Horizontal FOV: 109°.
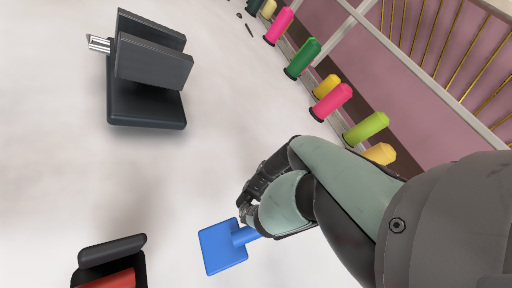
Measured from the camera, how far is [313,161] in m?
0.093

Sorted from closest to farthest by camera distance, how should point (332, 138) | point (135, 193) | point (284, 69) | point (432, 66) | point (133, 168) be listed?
1. point (135, 193)
2. point (133, 168)
3. point (332, 138)
4. point (284, 69)
5. point (432, 66)

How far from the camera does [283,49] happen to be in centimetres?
137.6

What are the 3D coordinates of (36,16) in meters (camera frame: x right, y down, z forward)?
(-0.461, -0.268, 0.388)

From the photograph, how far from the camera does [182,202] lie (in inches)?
13.61

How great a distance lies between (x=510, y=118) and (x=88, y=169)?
76.54 inches

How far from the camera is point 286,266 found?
0.395 metres

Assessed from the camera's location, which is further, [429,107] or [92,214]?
[429,107]

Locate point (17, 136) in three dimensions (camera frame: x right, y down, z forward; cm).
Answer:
(-34.3, -1.1, 26.5)

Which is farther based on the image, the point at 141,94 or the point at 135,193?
the point at 141,94

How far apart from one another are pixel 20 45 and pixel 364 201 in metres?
0.577

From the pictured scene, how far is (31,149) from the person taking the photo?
0.873ft

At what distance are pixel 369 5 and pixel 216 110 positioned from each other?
59.06 inches

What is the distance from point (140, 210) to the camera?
0.301m

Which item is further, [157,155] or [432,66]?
[432,66]

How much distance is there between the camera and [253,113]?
2.171 ft

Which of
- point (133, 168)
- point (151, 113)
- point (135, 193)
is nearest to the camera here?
point (135, 193)

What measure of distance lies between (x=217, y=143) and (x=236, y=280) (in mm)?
294

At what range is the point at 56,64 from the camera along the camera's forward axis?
356mm

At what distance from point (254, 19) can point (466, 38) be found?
4.745ft

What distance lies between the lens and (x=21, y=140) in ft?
0.871

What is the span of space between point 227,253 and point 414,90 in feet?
5.925

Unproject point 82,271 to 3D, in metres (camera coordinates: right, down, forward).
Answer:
(-0.161, 0.118, 0.171)
